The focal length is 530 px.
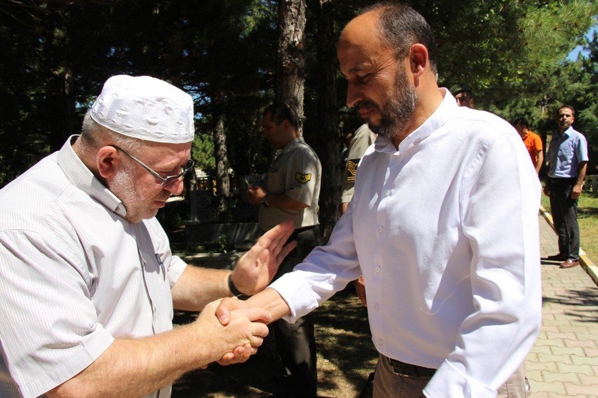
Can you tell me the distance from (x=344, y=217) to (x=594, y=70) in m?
25.1

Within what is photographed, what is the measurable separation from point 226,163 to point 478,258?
13.5 m

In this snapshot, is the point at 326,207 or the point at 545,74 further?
the point at 545,74

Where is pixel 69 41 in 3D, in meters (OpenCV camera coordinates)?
(-3.59, -2.45, 8.26)

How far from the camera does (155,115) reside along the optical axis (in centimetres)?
182

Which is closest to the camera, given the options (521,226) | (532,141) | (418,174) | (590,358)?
(521,226)

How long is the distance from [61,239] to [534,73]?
28.9 ft

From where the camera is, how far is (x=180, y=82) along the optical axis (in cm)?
836

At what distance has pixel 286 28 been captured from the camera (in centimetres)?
506

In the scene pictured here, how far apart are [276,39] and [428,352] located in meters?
7.39

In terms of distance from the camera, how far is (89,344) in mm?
1525

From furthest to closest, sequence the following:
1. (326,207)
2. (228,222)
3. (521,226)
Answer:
(228,222)
(326,207)
(521,226)

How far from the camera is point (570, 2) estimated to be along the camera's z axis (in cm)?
724

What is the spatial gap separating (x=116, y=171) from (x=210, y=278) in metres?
0.84

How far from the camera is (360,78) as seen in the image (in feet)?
6.36

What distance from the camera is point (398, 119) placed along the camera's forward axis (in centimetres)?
190

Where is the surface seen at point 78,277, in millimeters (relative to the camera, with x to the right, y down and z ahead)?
(-663, 236, 1593)

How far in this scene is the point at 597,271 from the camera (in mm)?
7734

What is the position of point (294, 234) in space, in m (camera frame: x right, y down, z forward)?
(-0.04, 0.31, 4.58)

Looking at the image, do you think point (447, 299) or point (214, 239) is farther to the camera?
point (214, 239)

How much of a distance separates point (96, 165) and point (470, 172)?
1229 mm

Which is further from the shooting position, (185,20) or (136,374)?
(185,20)

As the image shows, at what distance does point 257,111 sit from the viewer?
1149 centimetres
